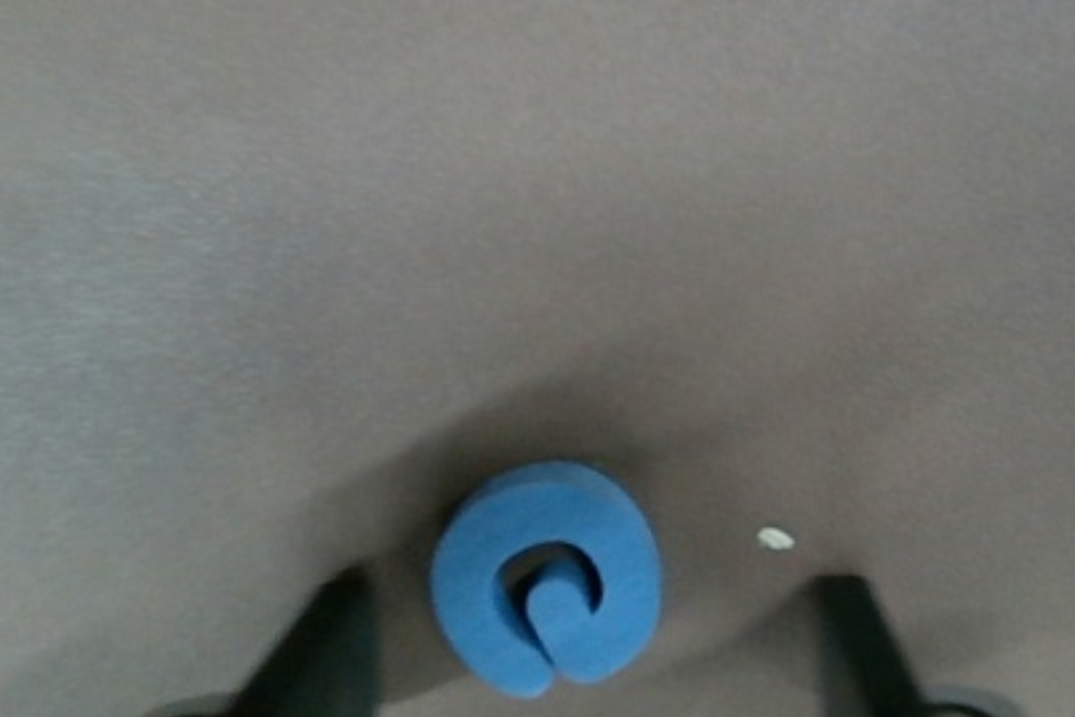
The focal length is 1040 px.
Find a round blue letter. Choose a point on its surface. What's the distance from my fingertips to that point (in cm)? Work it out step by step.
Where the fingertips would meet: pixel (594, 614), depth ≈ 16.4 cm
Round blue letter: pixel (548, 577), depth ≈ 13.9 cm
Forward = object depth - fingertip depth = 13.9 - 16.4 = -2.5 cm
Right of the fingertips ≈ -0.5 cm
Down from the fingertips ≈ -1.4 cm
Total distance = sqrt(forward^2 + right^2 + down^2) = sqrt((-2.5)^2 + (-0.5)^2 + (-1.4)^2) = 2.9 cm
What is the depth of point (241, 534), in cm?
14.9
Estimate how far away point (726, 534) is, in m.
0.147
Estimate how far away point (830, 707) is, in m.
0.143
